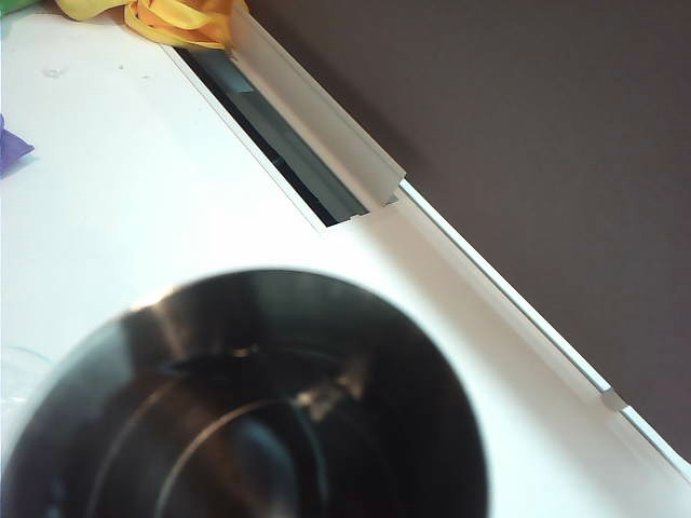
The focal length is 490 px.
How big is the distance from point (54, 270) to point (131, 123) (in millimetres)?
208

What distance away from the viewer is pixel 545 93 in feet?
1.444

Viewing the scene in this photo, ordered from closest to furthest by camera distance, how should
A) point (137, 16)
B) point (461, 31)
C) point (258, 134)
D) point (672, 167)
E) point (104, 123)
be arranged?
point (672, 167), point (461, 31), point (104, 123), point (258, 134), point (137, 16)

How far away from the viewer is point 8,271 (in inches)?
14.95

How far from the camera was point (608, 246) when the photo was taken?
0.443 meters

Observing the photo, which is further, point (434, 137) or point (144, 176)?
point (434, 137)

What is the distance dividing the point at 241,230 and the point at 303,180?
11.7 cm

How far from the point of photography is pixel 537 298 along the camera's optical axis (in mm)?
519

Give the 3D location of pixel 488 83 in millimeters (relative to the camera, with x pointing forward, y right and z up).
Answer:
(478, 133, 169)

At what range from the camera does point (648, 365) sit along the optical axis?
452 millimetres

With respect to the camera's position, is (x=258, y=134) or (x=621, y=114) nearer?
(x=621, y=114)

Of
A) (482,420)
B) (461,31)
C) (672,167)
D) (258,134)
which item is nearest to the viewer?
(672,167)

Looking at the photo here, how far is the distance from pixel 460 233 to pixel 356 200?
127mm

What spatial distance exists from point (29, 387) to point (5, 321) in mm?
58

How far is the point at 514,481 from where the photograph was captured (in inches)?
16.19

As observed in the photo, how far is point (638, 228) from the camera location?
1.374ft

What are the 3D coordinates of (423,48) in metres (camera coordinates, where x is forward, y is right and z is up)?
(0.518, 0.076, 0.220)

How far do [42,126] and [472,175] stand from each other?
43.8 centimetres

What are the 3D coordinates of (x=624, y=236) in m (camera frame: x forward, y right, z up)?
(0.430, 0.238, 0.018)

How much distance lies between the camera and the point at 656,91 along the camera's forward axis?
37.7 cm

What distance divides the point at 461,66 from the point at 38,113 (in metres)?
0.428

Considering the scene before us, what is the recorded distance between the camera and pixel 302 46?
655 mm

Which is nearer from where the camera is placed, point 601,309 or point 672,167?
point 672,167
